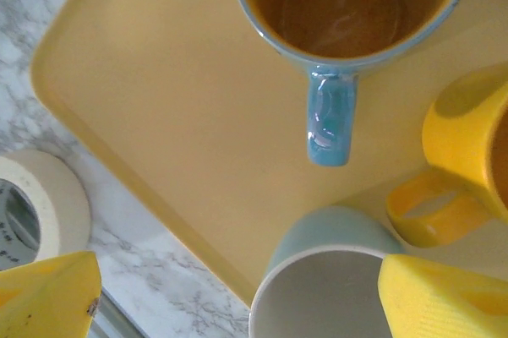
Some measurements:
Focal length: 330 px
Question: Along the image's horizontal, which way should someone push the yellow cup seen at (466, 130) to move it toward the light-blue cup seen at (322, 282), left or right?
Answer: Left.

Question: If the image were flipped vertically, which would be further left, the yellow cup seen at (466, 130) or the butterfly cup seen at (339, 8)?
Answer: The butterfly cup.

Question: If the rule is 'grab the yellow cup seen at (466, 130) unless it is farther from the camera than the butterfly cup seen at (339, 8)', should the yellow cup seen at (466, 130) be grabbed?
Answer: Yes.

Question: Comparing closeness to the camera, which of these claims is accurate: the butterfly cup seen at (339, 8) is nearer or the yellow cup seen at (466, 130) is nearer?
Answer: The yellow cup is nearer.

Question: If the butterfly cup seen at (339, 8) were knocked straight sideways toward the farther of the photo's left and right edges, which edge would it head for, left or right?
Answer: Left.

